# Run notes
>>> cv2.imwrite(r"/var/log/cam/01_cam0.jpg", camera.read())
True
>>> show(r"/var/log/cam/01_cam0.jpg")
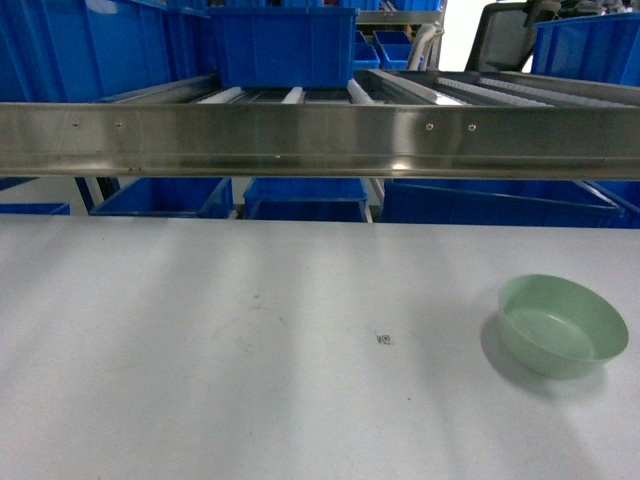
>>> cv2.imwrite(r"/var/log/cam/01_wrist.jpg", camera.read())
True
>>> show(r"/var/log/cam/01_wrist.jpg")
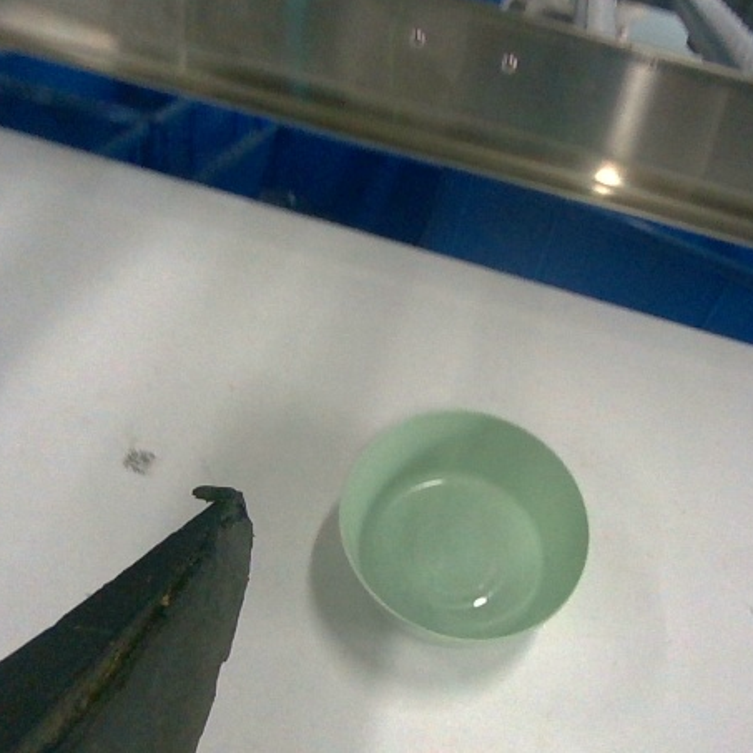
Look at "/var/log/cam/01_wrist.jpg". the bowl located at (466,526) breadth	118mm
